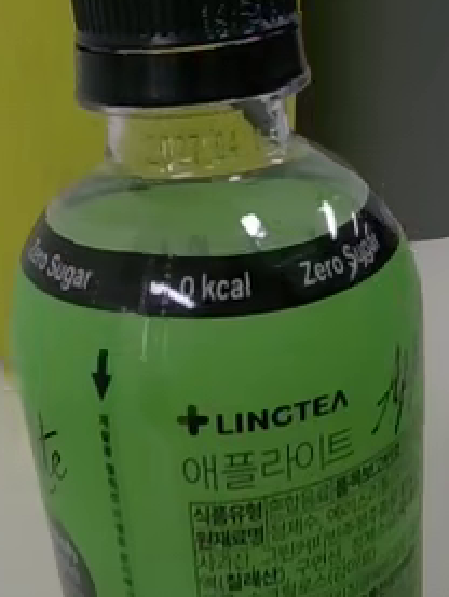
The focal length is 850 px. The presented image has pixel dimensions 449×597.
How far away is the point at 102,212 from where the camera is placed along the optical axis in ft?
0.368

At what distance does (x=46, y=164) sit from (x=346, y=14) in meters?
0.197

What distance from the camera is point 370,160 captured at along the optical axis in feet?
1.575

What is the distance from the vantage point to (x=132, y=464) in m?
0.112

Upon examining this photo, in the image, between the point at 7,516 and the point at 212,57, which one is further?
the point at 7,516

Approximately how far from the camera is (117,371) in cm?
10.7

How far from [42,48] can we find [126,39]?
216 millimetres

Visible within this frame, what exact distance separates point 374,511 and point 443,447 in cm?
22.0

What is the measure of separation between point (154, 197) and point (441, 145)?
0.389 m

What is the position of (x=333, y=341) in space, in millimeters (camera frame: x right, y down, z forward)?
(14, 5, 107)

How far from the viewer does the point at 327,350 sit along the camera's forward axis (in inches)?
4.21

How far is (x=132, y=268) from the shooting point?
0.350 feet

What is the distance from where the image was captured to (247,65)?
0.103 metres

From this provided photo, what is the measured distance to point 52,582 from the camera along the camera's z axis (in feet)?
0.953

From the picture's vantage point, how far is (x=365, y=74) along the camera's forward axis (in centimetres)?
45.1

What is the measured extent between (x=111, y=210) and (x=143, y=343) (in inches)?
0.75

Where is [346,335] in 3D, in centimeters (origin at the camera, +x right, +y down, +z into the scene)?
(1.5, 0.4, 10.8)

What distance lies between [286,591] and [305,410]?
0.029 m

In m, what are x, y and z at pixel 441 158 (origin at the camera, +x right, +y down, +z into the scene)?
(0.123, -0.080, 0.473)

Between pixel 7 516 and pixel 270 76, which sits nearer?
pixel 270 76
